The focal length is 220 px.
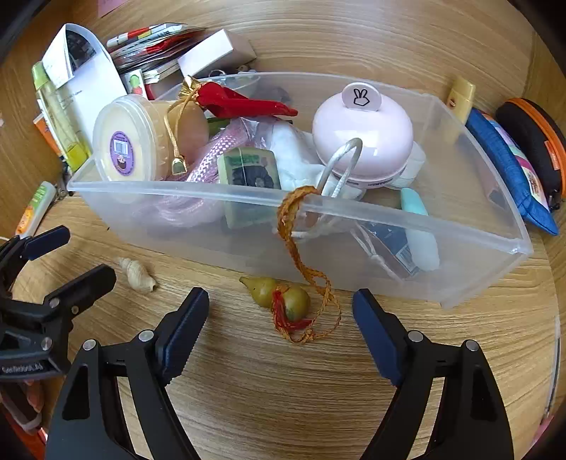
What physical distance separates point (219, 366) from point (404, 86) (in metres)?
0.36

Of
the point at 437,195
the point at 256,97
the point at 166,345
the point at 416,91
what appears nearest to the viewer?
the point at 166,345

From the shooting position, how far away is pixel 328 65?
0.718 feet

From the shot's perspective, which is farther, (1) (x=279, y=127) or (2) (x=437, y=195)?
(2) (x=437, y=195)

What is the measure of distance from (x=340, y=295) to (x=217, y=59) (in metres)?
0.26

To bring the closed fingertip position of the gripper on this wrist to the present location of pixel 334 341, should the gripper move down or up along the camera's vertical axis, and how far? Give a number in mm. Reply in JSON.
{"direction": "down", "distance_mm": 22}

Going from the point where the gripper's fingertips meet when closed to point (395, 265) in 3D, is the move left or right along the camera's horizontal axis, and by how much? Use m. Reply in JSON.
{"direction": "right", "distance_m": 0.048}

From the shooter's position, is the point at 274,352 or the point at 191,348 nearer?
the point at 191,348

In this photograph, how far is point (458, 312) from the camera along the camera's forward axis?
4.14 inches

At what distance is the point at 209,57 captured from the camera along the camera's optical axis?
0.17 meters

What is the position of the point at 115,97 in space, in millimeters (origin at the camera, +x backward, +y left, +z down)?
(-164, 195, -163)

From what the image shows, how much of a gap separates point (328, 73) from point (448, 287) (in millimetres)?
282

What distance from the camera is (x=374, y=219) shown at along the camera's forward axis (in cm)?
6.1

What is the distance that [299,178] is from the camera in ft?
0.33

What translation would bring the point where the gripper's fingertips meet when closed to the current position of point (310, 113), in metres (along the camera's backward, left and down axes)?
(-0.051, -0.028, -0.150)

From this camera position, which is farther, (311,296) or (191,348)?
(311,296)

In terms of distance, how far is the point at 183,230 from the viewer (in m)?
0.10

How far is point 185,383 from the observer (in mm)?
95

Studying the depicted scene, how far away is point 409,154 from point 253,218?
0.305ft

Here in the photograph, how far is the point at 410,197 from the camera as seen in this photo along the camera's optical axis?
0.14m

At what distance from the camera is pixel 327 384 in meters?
0.09

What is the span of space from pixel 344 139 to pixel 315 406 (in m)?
0.14

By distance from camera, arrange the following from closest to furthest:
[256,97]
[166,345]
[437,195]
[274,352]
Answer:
[166,345] < [274,352] < [437,195] < [256,97]

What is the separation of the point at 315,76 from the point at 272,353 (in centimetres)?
20.6

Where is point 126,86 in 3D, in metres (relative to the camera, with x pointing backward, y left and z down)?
(-0.161, 0.178, -0.173)

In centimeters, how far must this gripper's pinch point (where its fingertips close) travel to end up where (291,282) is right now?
1.1

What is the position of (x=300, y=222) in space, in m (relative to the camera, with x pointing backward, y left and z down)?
(-0.070, -0.007, -0.004)
